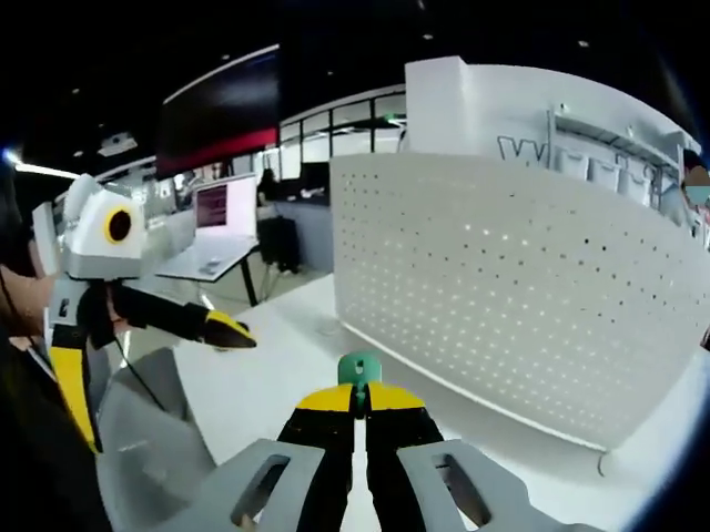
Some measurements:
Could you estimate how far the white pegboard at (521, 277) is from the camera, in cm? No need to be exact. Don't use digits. Twenty-four centimetres
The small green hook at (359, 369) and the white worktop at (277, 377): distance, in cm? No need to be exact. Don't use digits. Thirty-five centimetres
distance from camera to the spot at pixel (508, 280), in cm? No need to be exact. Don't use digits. Twenty-five centimetres
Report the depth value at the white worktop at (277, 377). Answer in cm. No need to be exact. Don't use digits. Forty centimetres
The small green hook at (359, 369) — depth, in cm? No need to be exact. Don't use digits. Twelve centimetres
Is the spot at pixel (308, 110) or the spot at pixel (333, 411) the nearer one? The spot at pixel (333, 411)
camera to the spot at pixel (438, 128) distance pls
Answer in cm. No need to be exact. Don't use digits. Two hundred fifteen centimetres
